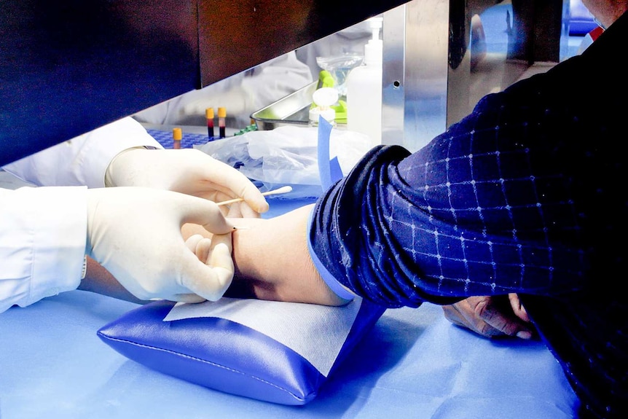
Tell me if the white latex glove located at (185, 175) is nearer to the camera than 0.6m. Return a boolean. Answer: False
Can you tell how much farther the camera is from the plastic bag located at (288, 156) than from pixel (99, 12) (meters)? Answer: About 0.634m
Of the two, pixel (38, 108) and the blue vinyl pillow, which one is farther back? Answer: The blue vinyl pillow
0.33m: is pixel (586, 302) farther than that from the camera? Return a boolean. Answer: True
How far does the camera sit from pixel (430, 183) (meters)? Answer: About 0.777m
